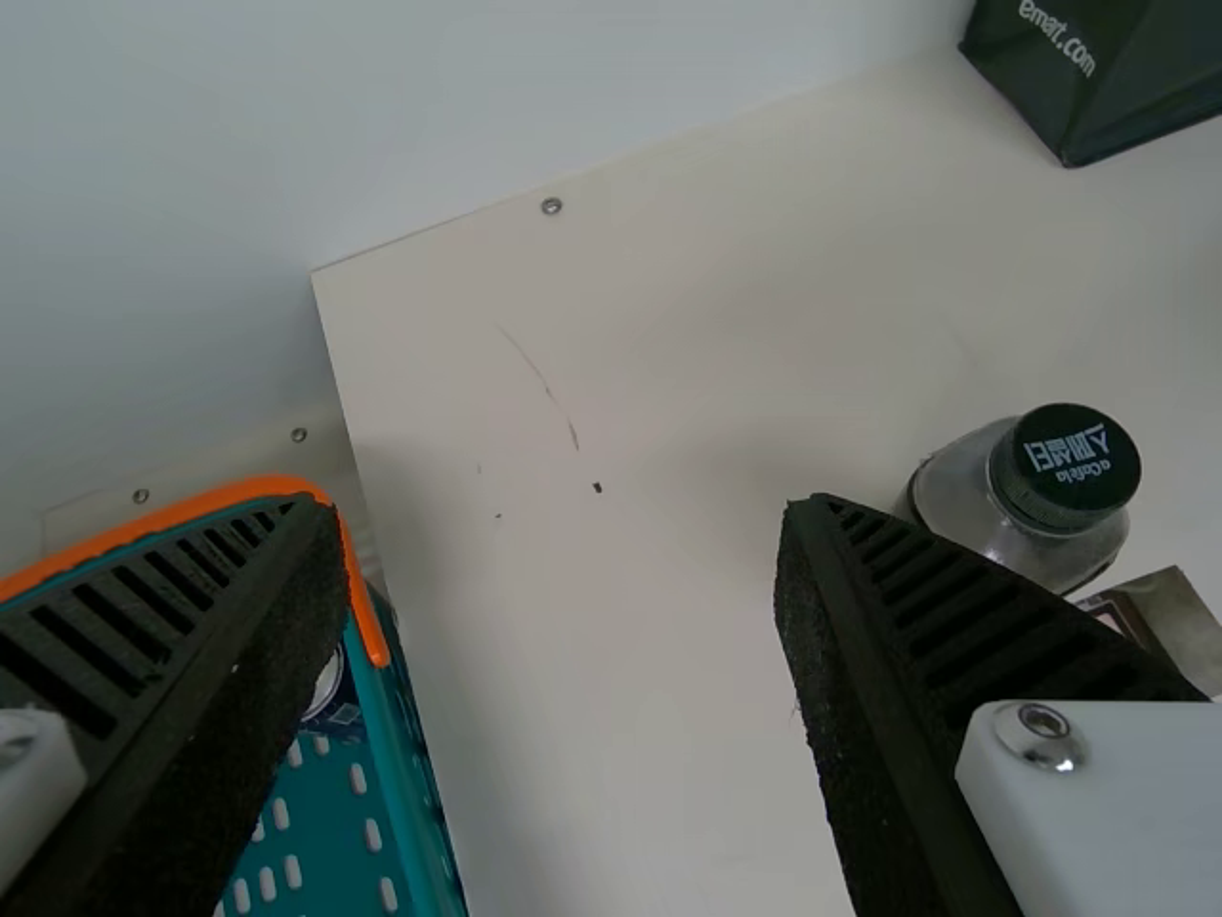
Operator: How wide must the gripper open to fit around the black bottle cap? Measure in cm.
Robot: 4.2 cm
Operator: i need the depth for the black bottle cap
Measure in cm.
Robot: 23.0 cm
